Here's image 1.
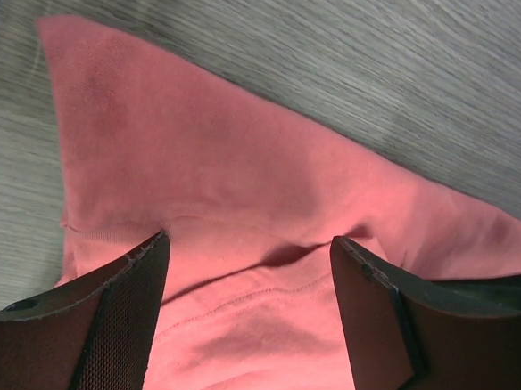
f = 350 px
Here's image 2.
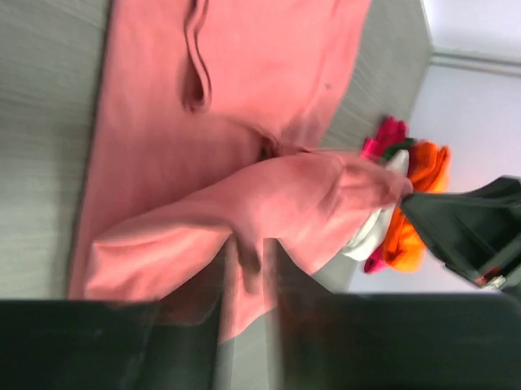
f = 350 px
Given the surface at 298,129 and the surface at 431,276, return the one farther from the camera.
The surface at 431,276
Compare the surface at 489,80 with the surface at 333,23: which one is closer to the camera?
The surface at 333,23
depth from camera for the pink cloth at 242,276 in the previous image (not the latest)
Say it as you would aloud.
Eighteen centimetres
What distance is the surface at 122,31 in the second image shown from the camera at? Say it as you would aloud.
Sixteen centimetres
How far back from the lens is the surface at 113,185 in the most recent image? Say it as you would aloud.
Eighteen centimetres
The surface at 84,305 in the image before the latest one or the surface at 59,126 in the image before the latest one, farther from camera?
The surface at 59,126 in the image before the latest one
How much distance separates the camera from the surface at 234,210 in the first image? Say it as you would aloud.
Sixteen centimetres
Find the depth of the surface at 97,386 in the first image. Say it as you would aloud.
Eight centimetres
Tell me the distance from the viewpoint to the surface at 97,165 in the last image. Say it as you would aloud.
Seventeen centimetres
